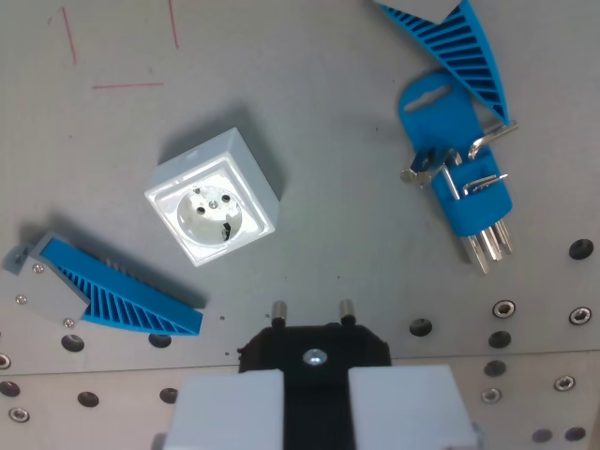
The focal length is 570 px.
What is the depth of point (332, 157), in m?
0.391
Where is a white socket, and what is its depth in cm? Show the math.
Position in the image: (211, 194)
Endpoints: (187, 151), (237, 247)
Size in the image = √((237 - 187)² + (247 - 151)²) = 108 px
Actual size ≈ 7.3 cm
Distance = focal length × actual size / size in the image = 570 × 7.3 / 108 = 38.5 cm
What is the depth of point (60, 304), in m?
0.400
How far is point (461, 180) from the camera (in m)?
0.379
